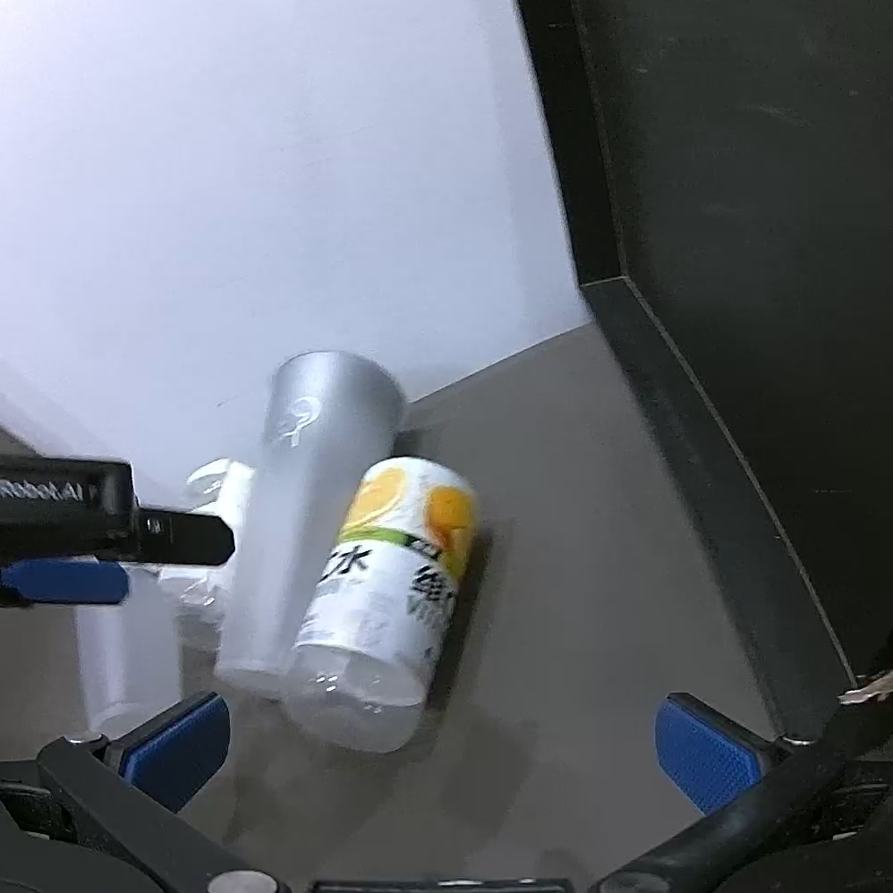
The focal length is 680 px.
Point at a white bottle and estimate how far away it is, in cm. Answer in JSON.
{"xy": [374, 625], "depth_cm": 26.2}
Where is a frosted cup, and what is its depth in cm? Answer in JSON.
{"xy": [334, 412], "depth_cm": 35.2}
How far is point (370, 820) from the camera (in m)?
0.270
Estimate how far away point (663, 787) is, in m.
0.228
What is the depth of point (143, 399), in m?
0.464
